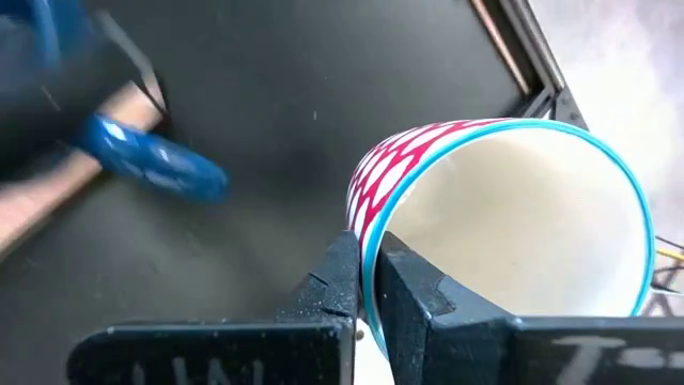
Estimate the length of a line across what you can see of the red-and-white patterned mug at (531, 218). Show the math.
Actual size ≈ 8.6 cm
Edge pixels: (359, 243), (646, 203)
Size in the image = √((646 - 359)² + (243 - 203)²) = 290 px
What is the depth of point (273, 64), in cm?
24.9
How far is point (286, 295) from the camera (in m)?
0.27
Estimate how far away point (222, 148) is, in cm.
24.1
